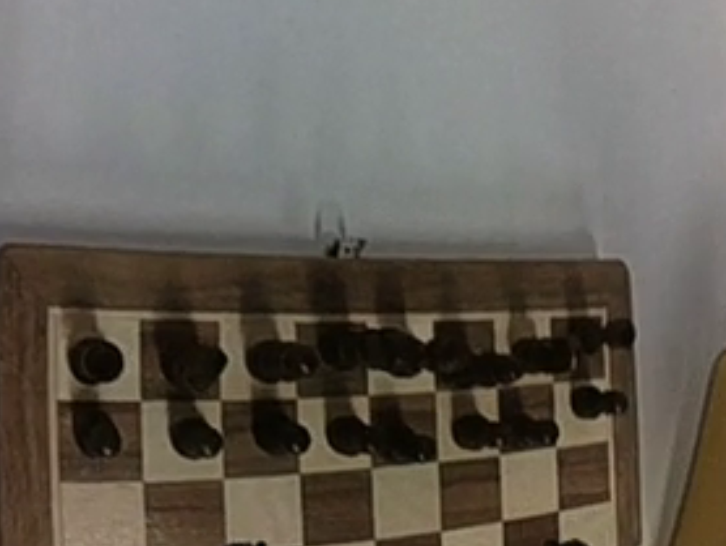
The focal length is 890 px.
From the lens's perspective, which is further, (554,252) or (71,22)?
(554,252)

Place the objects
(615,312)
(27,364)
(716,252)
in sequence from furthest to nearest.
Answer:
(716,252), (615,312), (27,364)

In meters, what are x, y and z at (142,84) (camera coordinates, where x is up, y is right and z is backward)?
(0.075, -0.091, -0.353)

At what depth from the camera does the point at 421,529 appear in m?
0.36

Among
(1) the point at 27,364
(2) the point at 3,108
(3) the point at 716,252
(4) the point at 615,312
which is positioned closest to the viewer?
(1) the point at 27,364

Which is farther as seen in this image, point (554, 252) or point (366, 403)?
point (554, 252)

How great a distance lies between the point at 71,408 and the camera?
0.31 meters

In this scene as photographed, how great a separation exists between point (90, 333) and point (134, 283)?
2.5 cm

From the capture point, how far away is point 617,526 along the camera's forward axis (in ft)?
1.33

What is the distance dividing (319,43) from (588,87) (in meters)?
0.15

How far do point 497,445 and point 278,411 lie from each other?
101 mm

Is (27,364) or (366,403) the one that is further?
(366,403)

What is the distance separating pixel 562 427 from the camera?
1.304ft

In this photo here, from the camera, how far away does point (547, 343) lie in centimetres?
37.4

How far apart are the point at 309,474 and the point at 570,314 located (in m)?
0.14

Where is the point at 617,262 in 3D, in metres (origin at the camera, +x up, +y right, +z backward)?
(0.003, 0.124, -0.423)

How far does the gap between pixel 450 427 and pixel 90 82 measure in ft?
0.67

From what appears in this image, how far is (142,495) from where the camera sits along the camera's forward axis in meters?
0.32

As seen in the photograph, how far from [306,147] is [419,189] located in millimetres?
57

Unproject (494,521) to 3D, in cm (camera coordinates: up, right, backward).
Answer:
(-10.9, 5.6, -37.8)

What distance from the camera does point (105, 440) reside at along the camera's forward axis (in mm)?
293

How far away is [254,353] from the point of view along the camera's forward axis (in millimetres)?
333

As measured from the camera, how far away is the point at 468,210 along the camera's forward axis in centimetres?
41.6
